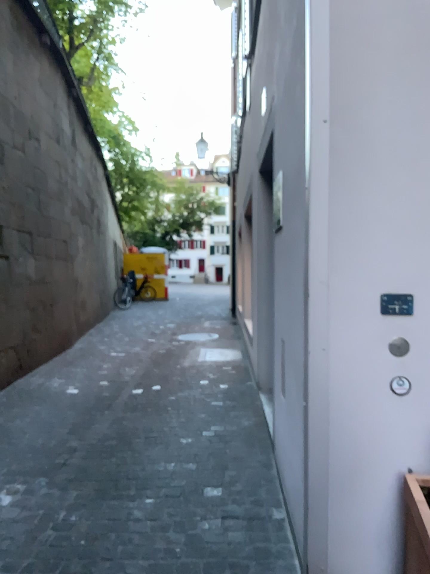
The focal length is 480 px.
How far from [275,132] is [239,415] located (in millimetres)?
2318

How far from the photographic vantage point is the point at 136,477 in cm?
284

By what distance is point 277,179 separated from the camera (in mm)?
2430

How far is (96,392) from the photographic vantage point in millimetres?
4508

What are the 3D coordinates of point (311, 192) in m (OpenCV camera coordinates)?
(0.36, -0.32, 1.77)

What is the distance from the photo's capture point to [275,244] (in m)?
2.59

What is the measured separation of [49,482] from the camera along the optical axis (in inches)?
112

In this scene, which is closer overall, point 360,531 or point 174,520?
point 360,531

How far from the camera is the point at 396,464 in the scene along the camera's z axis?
1748 millimetres

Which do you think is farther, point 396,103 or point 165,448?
point 165,448

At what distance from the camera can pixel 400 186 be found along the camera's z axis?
5.66 feet

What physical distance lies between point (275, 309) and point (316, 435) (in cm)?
90

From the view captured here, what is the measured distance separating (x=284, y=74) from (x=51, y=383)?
3.77m

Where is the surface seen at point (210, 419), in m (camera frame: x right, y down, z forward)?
(-0.03, 1.08, 3.75)

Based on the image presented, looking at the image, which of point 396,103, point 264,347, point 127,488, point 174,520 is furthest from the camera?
point 264,347

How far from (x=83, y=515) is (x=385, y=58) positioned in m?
2.47

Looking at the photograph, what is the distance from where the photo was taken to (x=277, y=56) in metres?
2.31

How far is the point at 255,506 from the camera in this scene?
245cm

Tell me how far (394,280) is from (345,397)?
18.2 inches

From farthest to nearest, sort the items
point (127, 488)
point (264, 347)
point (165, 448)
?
1. point (264, 347)
2. point (165, 448)
3. point (127, 488)

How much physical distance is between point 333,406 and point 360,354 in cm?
21

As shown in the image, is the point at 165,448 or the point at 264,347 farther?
the point at 264,347

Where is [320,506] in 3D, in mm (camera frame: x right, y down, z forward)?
(394, 837, 1790)
